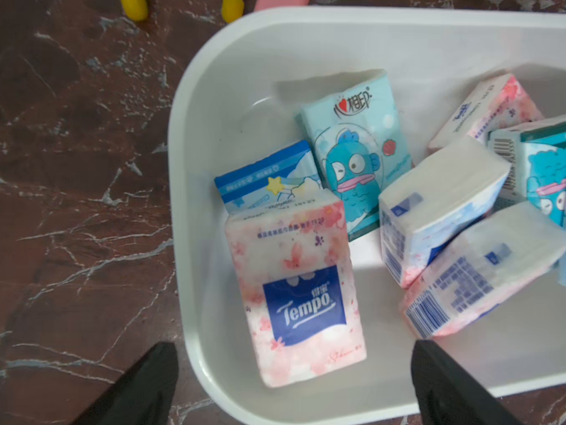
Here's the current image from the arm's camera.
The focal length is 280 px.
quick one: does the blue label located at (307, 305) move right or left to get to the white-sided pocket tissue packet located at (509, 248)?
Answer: Right
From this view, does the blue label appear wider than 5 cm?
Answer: No
